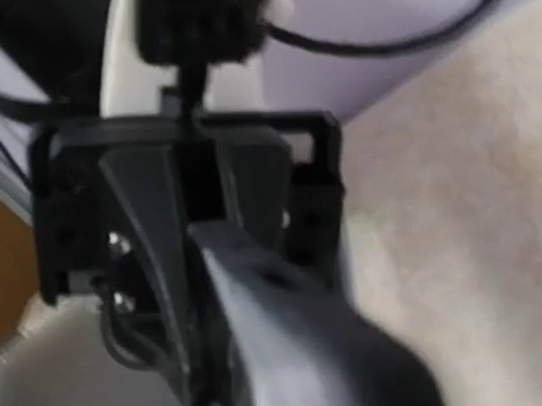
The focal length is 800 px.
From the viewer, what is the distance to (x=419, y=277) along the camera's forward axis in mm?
501

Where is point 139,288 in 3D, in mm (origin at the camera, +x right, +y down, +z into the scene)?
(-39, 25, 236)

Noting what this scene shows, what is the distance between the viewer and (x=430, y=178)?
575 millimetres

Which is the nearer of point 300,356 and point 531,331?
point 300,356

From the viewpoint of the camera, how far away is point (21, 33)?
290 millimetres

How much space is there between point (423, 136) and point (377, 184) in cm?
5.4

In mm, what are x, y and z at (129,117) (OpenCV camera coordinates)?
(-45, -27, 253)

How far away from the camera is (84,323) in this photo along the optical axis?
81.4cm

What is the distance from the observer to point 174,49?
0.219m

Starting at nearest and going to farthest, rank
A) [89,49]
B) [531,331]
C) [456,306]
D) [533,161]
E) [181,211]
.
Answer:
1. [181,211]
2. [89,49]
3. [531,331]
4. [456,306]
5. [533,161]

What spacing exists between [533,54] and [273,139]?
1.389 ft

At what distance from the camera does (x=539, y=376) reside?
377 millimetres

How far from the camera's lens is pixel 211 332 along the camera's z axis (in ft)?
0.609

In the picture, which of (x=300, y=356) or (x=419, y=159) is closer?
(x=300, y=356)

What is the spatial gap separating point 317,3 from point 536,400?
451 mm

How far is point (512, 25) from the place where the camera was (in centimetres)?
66.0

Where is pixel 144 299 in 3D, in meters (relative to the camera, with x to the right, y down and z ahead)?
(-0.038, 0.029, 0.237)

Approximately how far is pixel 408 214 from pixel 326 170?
0.308m

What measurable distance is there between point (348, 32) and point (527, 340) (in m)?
0.404

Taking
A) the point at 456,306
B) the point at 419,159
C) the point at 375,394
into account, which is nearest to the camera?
the point at 375,394

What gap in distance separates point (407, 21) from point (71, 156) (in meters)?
0.546

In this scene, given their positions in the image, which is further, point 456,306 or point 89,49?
point 456,306

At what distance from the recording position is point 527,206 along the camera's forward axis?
0.478 m
